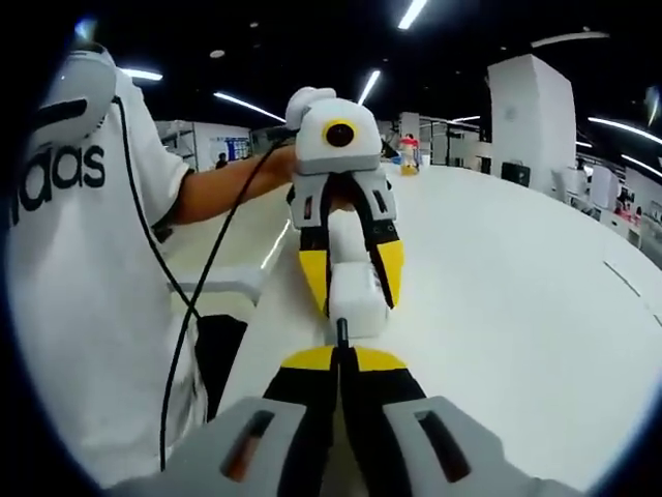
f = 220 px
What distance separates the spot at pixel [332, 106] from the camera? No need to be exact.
15 centimeters

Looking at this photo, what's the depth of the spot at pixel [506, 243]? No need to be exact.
28 centimeters

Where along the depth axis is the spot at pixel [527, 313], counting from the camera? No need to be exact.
15 centimeters

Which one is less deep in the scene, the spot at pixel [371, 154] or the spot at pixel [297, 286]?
The spot at pixel [371, 154]

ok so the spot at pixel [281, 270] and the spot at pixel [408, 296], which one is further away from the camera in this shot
The spot at pixel [281, 270]

